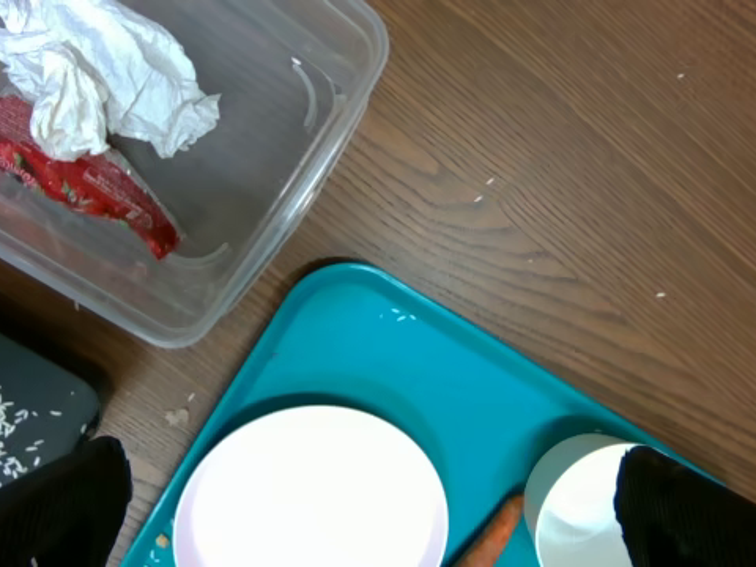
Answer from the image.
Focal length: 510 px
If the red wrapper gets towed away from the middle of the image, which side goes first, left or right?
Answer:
left
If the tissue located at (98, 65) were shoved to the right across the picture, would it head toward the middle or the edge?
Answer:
the middle
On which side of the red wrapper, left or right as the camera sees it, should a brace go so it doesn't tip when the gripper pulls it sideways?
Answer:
right
